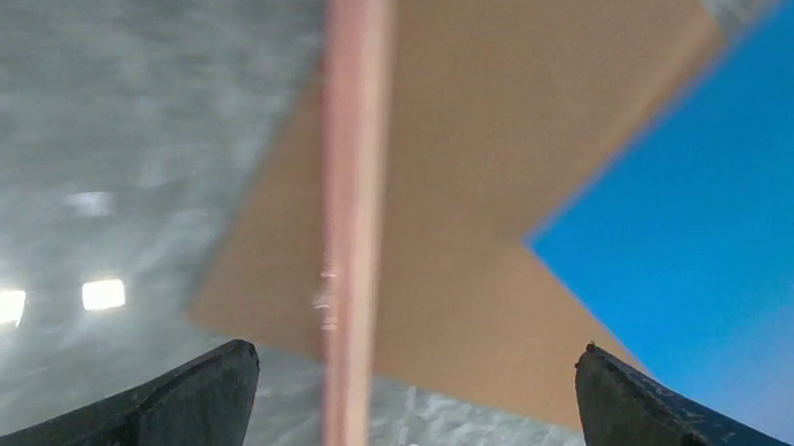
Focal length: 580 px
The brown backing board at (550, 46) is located 23.9 centimetres from the end effector's fingertips.
